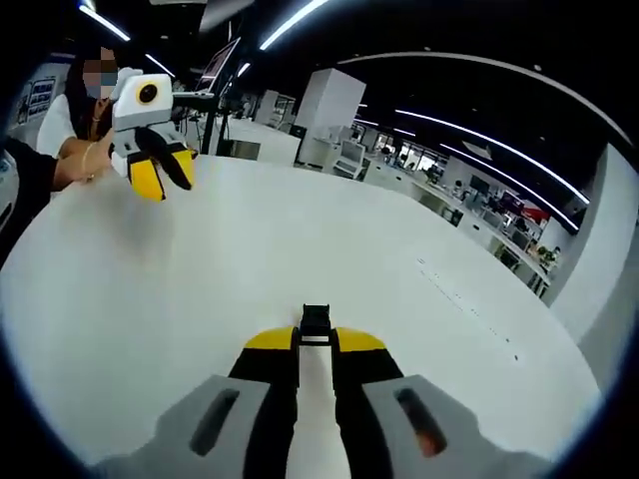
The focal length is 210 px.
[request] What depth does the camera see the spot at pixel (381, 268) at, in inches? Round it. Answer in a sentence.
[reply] In camera coordinates, the spot at pixel (381, 268) has a depth of 10 inches.
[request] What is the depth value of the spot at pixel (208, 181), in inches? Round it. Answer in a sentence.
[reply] From where the picture was taken, the spot at pixel (208, 181) is about 13 inches away.
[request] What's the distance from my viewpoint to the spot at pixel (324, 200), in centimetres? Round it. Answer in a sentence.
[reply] The spot at pixel (324, 200) appears at a camera distance of 43 centimetres.
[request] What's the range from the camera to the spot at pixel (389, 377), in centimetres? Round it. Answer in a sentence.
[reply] The range from the camera to the spot at pixel (389, 377) is 6 centimetres.
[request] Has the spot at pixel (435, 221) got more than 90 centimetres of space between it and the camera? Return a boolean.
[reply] false
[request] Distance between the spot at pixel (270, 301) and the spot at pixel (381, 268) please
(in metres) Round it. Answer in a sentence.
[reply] A straight line from the spot at pixel (270, 301) to the spot at pixel (381, 268) would be 0.15 metres long.
